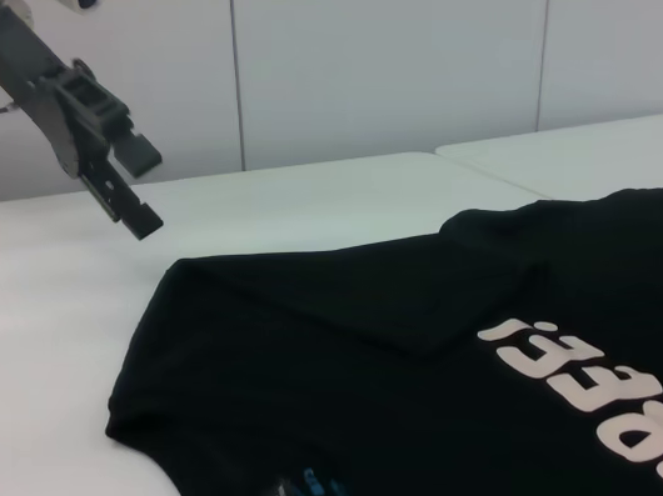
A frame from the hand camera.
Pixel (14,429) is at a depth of 0.374 m.
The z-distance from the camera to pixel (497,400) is 0.375 m.
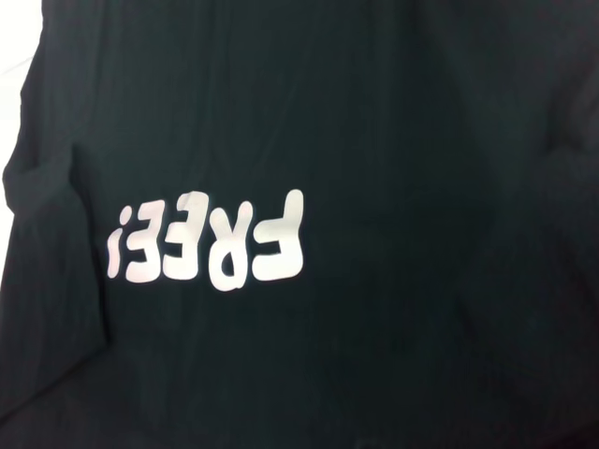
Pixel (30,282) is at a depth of 0.446 m.
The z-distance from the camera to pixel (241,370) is 0.296 m.
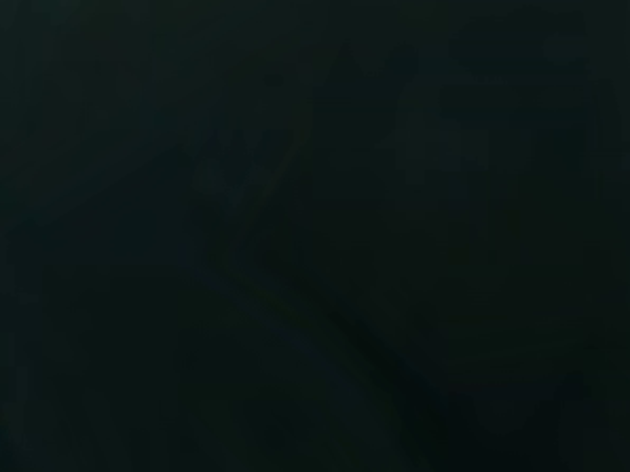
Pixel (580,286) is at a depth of 0.231 m.
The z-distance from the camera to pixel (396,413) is 0.251 m.
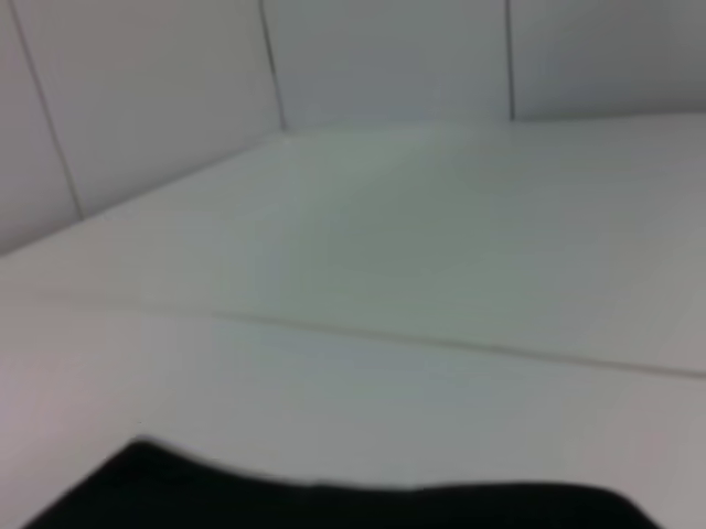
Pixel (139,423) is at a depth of 0.389 m.
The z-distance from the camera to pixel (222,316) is 0.509 m.
